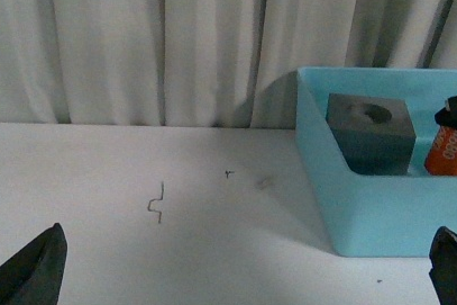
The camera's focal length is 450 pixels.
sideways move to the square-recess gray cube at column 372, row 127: 18 cm right
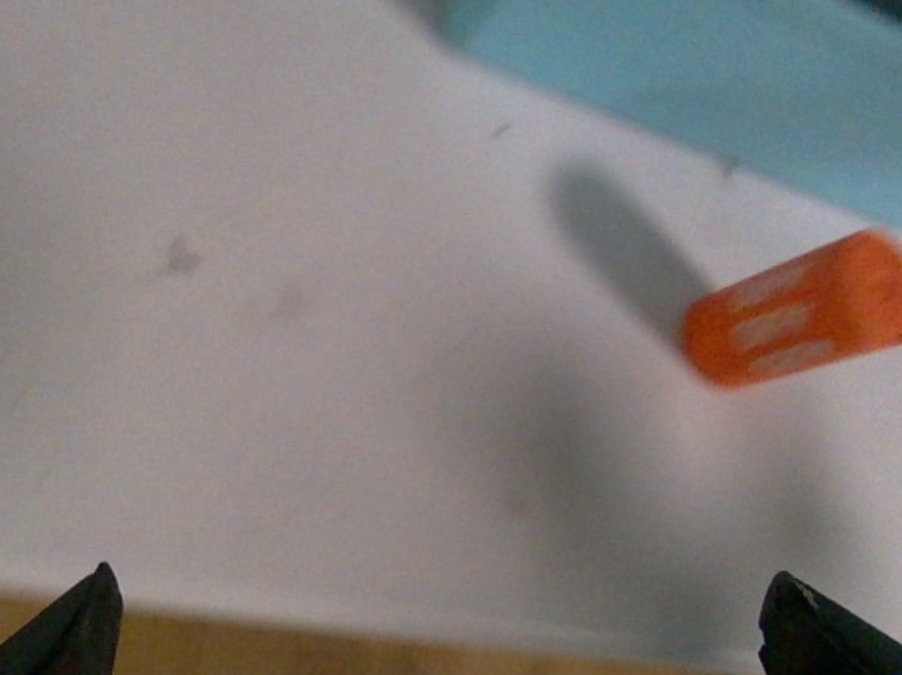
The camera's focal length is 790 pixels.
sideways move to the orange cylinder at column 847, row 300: 17 cm right
